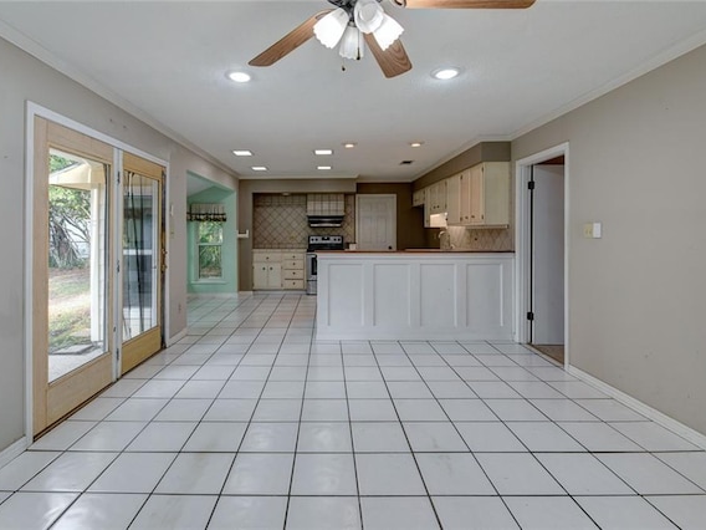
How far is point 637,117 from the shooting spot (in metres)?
2.74

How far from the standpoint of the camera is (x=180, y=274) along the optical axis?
4590 mm

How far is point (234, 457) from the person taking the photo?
2.08 m

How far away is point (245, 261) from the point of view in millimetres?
8016

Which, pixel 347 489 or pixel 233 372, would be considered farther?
pixel 233 372

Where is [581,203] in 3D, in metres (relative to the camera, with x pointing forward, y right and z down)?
(3.36, 1.93, -0.52)

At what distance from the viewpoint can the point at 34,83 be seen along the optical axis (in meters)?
2.24

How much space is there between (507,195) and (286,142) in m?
2.76

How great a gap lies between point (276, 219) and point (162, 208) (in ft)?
15.0

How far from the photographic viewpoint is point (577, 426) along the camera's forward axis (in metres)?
2.52

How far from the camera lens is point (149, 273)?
3850mm

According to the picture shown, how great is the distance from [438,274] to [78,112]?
12.1 ft

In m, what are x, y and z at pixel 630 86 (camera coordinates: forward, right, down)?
(2.79, 1.94, -1.25)

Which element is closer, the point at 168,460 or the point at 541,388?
the point at 168,460

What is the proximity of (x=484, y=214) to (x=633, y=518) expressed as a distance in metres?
3.45

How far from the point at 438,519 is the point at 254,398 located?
1611 millimetres

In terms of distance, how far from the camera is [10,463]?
201cm

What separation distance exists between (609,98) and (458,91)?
3.63 ft

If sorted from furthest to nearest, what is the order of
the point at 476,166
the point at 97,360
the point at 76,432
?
the point at 476,166 → the point at 97,360 → the point at 76,432

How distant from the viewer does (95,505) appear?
1.69 m

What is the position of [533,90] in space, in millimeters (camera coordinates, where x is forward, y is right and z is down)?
(3127, 1426, -1381)

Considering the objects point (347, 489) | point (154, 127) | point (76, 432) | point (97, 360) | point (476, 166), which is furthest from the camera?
point (476, 166)

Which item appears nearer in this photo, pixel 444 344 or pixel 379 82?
pixel 379 82
